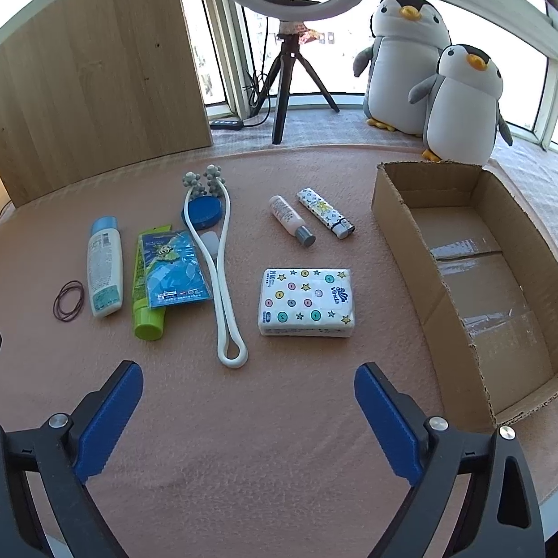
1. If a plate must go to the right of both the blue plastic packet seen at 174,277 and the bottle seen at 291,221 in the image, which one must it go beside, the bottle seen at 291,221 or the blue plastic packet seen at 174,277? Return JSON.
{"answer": "the bottle"}
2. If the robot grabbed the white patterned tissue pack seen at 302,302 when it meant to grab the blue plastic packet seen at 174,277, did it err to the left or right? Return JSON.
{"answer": "right"}
